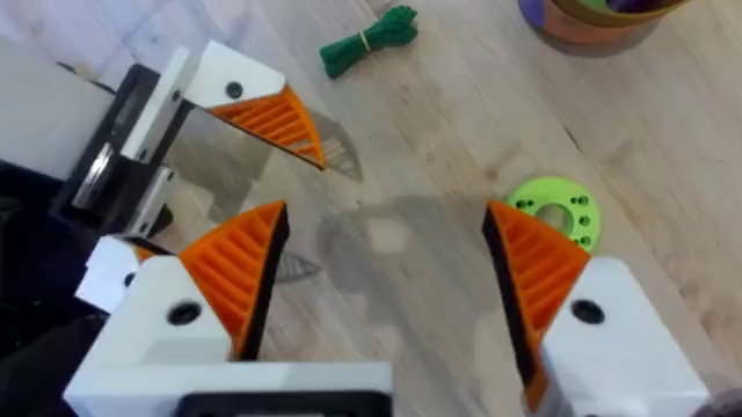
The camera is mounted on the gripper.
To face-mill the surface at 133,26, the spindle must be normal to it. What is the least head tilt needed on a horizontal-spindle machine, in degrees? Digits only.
90
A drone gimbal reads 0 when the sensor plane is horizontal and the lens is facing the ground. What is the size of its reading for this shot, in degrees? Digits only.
5
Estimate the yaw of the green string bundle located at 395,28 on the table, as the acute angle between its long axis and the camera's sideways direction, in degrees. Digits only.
26
